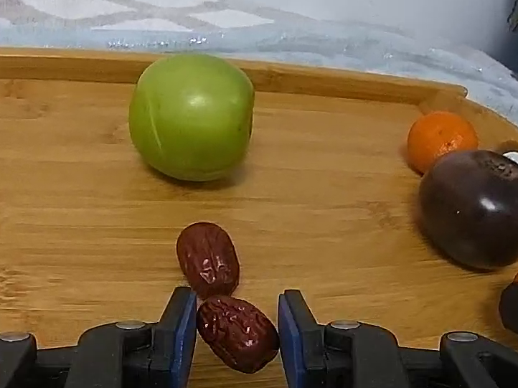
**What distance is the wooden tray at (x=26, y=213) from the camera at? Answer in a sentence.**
From the lens, the wooden tray at (x=26, y=213) is about 21.9 centimeters away.

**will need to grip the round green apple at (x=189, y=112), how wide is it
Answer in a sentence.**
From the image, the width of the round green apple at (x=189, y=112) is estimated at 5.4 centimeters.

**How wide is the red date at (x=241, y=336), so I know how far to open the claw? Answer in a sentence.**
The true width of the red date at (x=241, y=336) is 1.8 centimeters.

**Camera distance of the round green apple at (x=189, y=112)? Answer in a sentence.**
By my estimate, the round green apple at (x=189, y=112) is 22.3 centimeters from the camera.

